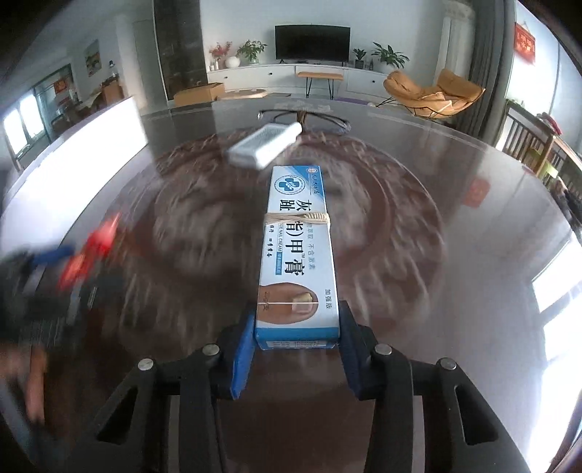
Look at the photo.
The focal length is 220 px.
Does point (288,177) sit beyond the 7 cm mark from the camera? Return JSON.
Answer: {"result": true}
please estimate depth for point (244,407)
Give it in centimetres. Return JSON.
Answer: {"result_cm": 9.1}
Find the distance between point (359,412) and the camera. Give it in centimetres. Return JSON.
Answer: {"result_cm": 8.9}
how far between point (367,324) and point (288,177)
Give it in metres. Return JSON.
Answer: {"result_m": 0.119}
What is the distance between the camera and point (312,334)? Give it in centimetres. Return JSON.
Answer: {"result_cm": 9.8}
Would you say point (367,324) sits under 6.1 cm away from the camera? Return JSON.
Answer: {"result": false}
